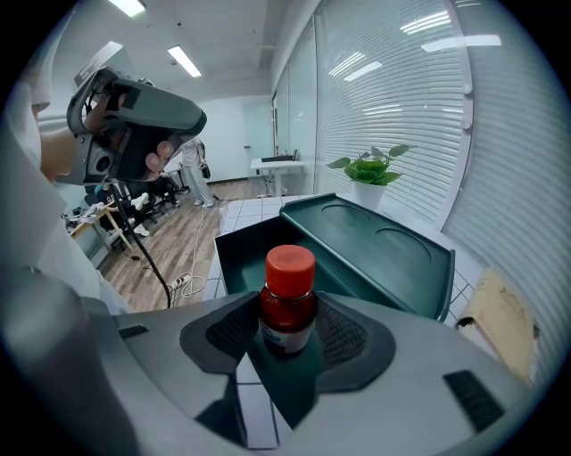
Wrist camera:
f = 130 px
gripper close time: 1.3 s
Prompt: In the actual world, the small brown bottle at x=287, y=301 is how far from point x=390, y=254? (in centimeters)
Response: Approximately 13.4 centimetres

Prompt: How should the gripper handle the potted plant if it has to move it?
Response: Grip the pot rather than the leaves, keep it upright and move it slowly so it doesn't tip.

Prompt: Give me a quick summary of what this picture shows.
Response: A gripper's view of a small bottle with an orange-red cap between its jaws, over a dark green box on a white tiled surface, with a potted plant by the blinds and an office-like room behind.

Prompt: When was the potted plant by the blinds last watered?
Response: I can't tell from the photo when the plant was last watered.

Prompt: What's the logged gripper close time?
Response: 1.3 s

